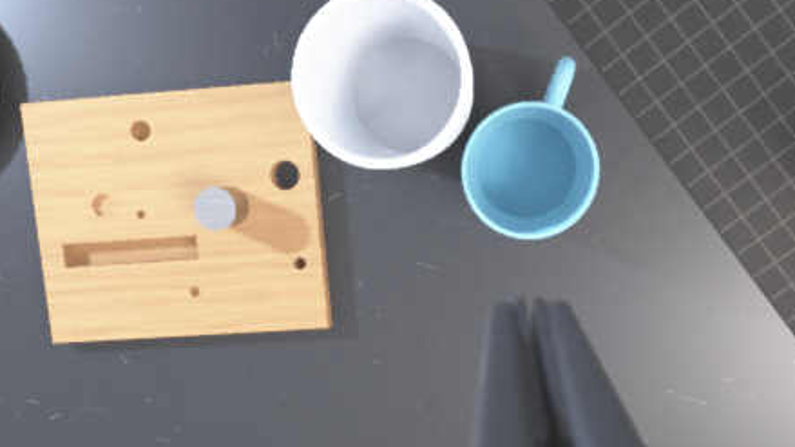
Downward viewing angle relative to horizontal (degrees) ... 81 degrees
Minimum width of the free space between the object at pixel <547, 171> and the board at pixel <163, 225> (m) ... 0.10 m
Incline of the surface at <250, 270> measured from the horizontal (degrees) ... 0 degrees
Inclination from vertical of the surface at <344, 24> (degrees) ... 1 degree
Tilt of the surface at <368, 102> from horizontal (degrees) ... 0 degrees
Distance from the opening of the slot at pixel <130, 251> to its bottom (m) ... 0.01 m
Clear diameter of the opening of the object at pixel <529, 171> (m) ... 0.07 m
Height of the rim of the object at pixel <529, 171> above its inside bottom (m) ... 0.08 m
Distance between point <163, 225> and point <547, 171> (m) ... 0.26 m
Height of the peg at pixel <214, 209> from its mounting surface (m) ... 0.03 m
